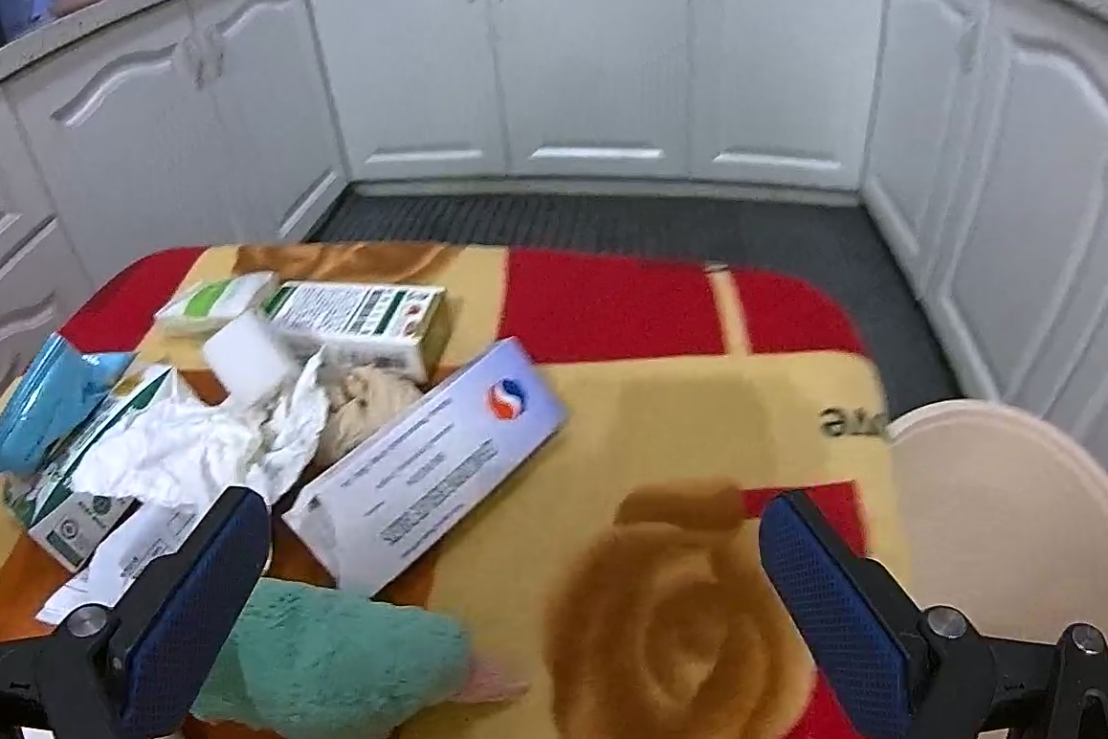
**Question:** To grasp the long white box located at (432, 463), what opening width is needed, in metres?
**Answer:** Approximately 0.048 m.

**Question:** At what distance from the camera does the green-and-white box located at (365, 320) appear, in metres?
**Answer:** It's about 0.306 m away.

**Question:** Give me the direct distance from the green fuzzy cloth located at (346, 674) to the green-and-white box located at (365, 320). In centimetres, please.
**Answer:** Around 19.3 cm, point to point.

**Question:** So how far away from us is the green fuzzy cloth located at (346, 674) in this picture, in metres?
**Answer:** Depth: 0.147 m.

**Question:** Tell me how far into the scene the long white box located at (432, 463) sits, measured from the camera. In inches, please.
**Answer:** About 9.3 in from the camera.

